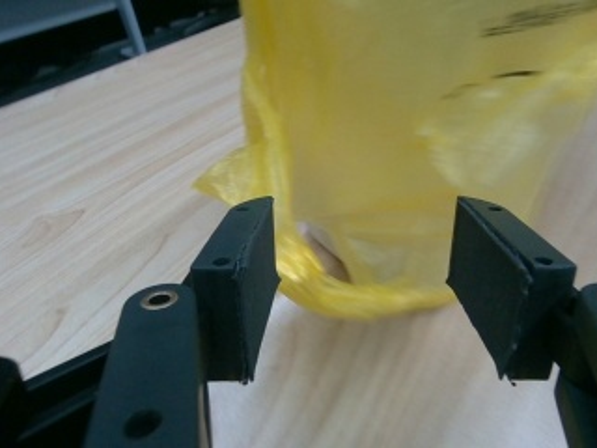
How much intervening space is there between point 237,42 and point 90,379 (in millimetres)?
456

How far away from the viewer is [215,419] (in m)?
0.168

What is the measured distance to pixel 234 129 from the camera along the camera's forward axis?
32.6cm

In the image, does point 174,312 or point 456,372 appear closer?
point 174,312

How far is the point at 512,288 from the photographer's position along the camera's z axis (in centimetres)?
7.5

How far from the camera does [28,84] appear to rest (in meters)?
1.883

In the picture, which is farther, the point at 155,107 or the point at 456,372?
the point at 155,107

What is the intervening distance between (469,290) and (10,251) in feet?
0.838

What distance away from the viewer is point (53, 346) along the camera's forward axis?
0.652 ft

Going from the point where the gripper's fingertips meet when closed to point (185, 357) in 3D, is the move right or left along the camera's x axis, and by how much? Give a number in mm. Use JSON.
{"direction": "left", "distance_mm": 36}

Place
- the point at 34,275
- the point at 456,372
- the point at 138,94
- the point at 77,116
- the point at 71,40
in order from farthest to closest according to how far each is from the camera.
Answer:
the point at 71,40 → the point at 138,94 → the point at 77,116 → the point at 34,275 → the point at 456,372

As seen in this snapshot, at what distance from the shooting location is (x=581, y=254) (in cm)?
21.3

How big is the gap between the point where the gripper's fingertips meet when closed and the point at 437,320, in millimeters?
101

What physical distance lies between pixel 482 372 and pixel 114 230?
21.6 cm

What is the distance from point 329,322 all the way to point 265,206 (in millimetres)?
109

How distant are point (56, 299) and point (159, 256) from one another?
0.053 metres

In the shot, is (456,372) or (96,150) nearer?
(456,372)

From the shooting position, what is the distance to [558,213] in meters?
0.237

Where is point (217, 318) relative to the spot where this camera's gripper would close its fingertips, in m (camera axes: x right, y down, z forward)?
(-0.035, 0.010, -0.033)

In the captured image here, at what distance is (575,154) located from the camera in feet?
0.911

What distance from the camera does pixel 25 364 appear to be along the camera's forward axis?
0.193 meters

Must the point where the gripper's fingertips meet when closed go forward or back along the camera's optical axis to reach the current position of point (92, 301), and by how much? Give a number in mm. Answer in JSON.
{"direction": "forward", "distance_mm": 104}

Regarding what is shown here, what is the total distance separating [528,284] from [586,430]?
0.079 feet

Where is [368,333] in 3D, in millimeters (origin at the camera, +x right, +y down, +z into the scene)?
(34, 52, 190)

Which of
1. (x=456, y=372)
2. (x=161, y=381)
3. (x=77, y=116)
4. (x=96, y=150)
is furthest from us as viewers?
(x=77, y=116)

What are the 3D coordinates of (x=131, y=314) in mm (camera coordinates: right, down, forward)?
(-27, 15, 69)

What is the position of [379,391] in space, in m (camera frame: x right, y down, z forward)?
(0.035, 0.071, 0.170)
